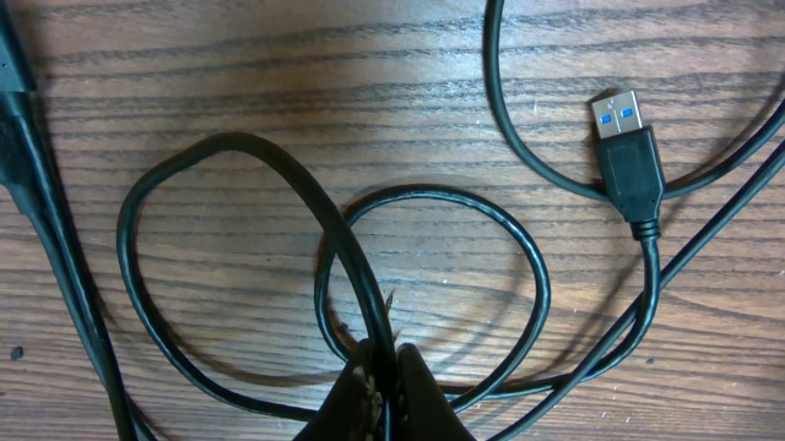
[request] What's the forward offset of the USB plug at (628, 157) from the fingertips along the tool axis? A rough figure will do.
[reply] 0.05 m from the fingertips.
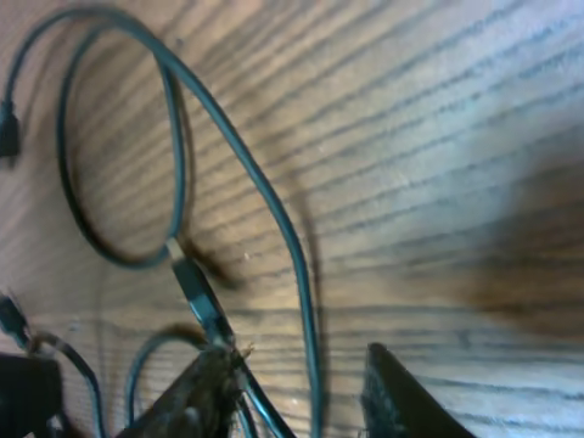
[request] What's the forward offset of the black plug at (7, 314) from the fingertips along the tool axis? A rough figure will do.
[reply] 0.13 m from the fingertips.
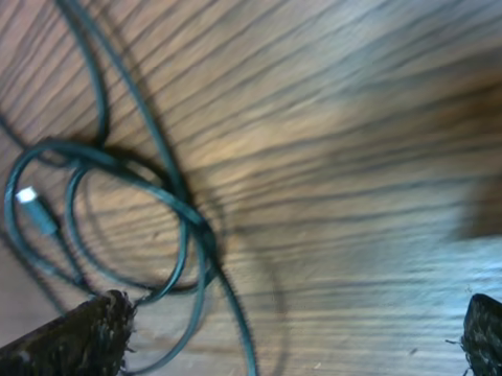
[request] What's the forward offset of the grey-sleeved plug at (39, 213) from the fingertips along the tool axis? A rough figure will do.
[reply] 0.10 m from the fingertips.
